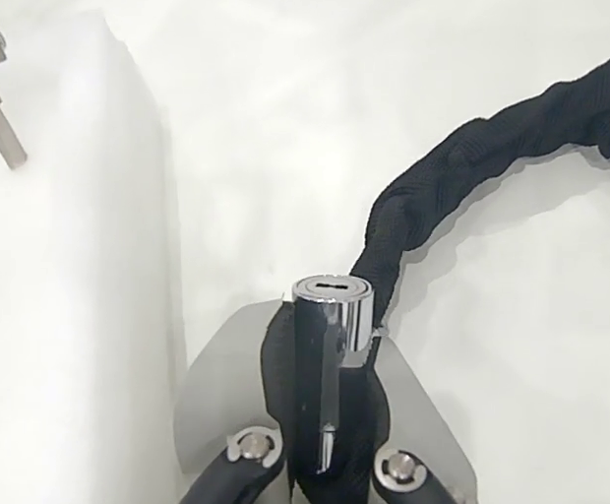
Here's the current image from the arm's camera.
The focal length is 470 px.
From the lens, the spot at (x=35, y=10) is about 10.8 inches away.
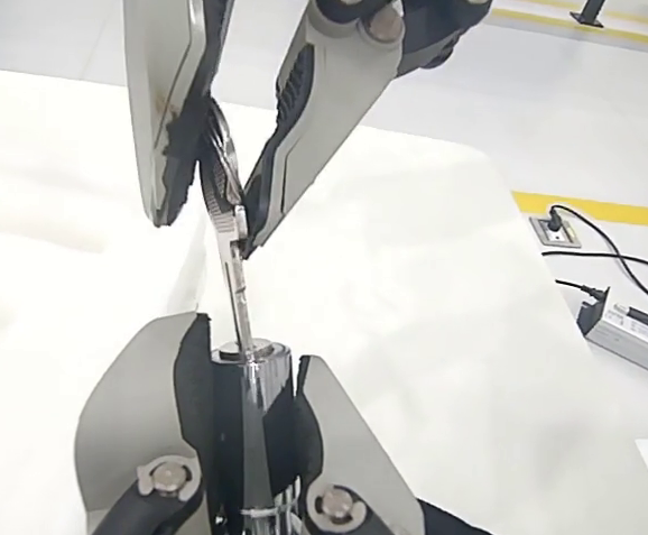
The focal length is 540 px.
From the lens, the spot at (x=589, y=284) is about 57.5 inches away.
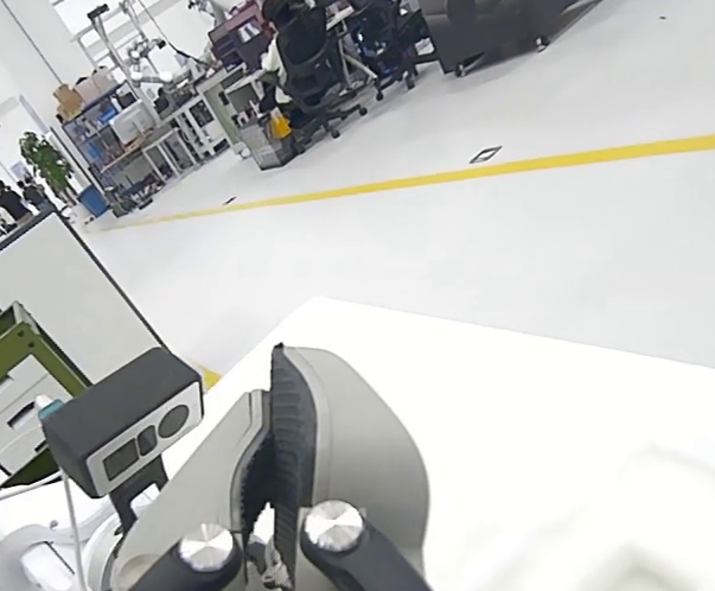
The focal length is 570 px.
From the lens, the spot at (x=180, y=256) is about 177.4 inches away.
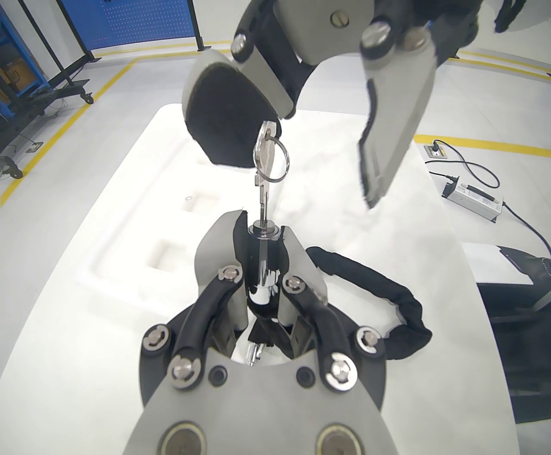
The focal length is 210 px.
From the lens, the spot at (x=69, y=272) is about 11.1 inches away.
